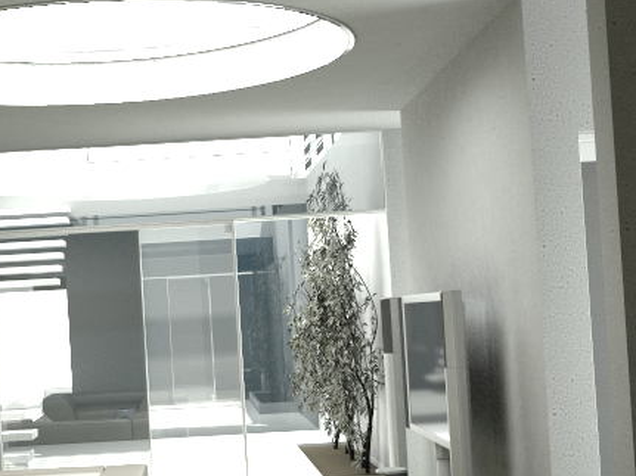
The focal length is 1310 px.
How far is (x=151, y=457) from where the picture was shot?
30.4 ft

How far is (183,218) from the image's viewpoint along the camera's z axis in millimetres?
9433

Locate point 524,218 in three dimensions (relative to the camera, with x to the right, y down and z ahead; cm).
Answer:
(88, -8, 578)

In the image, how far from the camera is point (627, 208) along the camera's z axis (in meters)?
4.57

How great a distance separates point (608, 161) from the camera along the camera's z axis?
183 inches

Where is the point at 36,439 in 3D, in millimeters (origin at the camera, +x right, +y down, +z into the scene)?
(-2014, 1449, 9187)

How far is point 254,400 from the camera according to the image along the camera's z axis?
15.5m

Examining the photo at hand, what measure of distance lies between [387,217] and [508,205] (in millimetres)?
3546

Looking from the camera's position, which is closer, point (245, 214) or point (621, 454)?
point (621, 454)

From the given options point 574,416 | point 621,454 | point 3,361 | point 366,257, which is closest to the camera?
point 621,454

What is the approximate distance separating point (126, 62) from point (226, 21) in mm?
884

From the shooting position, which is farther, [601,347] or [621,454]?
[601,347]

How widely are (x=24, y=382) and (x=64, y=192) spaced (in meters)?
1.41

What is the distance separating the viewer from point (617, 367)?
4.65 m

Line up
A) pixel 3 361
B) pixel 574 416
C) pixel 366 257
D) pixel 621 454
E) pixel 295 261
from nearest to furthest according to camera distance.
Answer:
pixel 621 454 → pixel 574 416 → pixel 3 361 → pixel 366 257 → pixel 295 261

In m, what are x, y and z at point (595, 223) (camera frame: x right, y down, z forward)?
(1.18, -0.06, 5.80)

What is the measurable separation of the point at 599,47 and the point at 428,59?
2418 millimetres

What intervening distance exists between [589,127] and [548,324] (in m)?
0.84

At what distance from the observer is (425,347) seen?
7.02 meters

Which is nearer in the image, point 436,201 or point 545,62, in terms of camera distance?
point 545,62

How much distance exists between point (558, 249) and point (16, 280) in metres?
4.82

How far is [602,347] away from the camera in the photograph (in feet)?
18.9

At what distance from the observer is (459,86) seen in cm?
693
